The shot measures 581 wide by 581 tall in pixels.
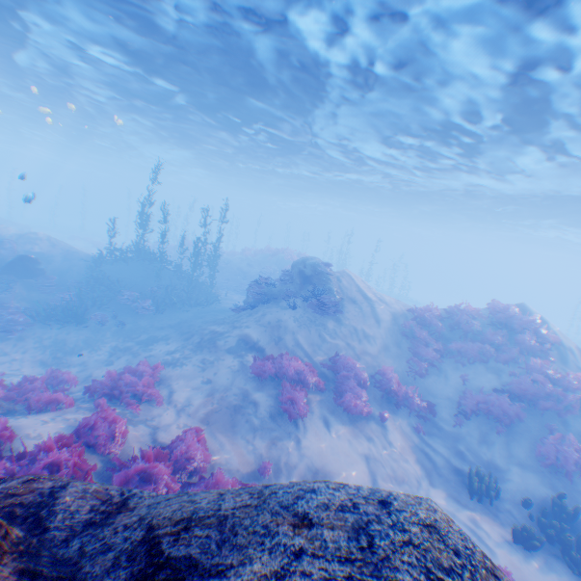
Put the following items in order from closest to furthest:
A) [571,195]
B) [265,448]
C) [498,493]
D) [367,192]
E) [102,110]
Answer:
[265,448] < [498,493] < [571,195] < [102,110] < [367,192]

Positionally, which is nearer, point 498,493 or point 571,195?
point 498,493

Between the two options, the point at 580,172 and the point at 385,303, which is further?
the point at 580,172

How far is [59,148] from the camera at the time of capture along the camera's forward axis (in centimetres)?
5083

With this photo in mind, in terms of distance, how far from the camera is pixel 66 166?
79486 mm

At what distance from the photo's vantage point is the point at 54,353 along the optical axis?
1418 cm

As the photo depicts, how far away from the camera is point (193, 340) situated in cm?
1455

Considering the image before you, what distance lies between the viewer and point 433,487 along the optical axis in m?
9.58

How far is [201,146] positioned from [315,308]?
23692mm

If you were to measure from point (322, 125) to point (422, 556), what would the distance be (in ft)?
67.5

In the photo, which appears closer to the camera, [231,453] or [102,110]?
[231,453]

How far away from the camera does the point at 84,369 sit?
1299cm

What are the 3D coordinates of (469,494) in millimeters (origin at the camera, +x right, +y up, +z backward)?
(5509, -6296, -9506)

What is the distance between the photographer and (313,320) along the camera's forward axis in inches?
579

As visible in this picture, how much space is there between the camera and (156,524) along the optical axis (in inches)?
100

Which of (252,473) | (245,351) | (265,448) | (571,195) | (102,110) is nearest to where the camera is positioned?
(252,473)

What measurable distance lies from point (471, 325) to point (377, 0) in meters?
13.7

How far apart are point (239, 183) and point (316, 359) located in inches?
1698

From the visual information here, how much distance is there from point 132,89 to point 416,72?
1679 centimetres

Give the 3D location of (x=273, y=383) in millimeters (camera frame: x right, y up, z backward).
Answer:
(-628, -3339, -10961)

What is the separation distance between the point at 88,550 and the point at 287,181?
134ft

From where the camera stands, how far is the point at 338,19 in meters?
9.94

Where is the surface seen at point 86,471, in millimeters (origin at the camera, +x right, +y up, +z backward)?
(-3809, -3378, -5691)
